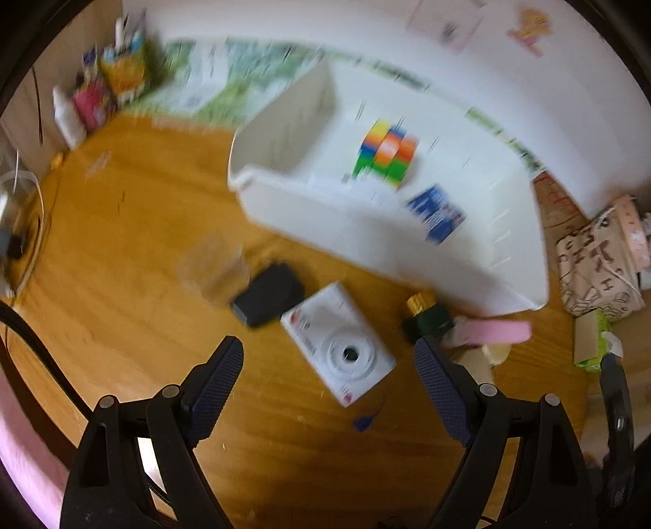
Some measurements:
If this image had been mistakenly mirrored left-to-right, on which side of the blue packet located at (438, 214) would the wooden worktop located at (122, 252) appear, left or right?
Answer: right
After applying np.flipud to the image, which would appear lower, the wooden worktop located at (122, 252) or the colour cube located at (387, 153)?
Answer: the colour cube
A hand reaching in from which edge of the photo is less likely to knock the wooden worktop located at (122, 252), left or right?
Answer: right
